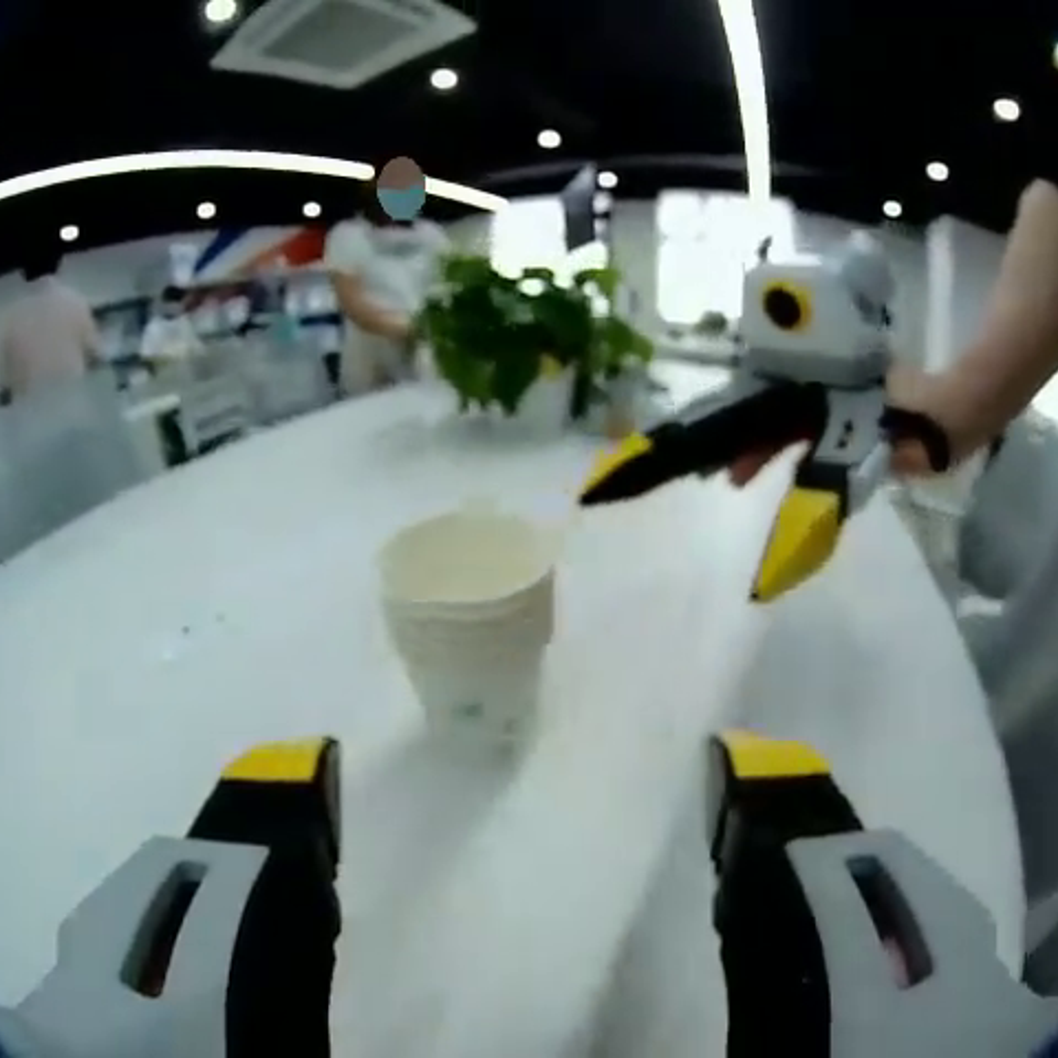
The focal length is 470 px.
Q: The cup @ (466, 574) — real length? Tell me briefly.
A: Somewhere around 11.0 centimeters.
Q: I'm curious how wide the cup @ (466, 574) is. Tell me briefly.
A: I'd estimate 6.7 centimeters.
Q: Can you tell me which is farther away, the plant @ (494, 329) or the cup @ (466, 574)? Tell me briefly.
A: It's the plant.
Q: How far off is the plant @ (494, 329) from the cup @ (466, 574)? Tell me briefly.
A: Close to 51.2 centimeters.
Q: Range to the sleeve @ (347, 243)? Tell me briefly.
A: Looks like 116.4 centimeters.
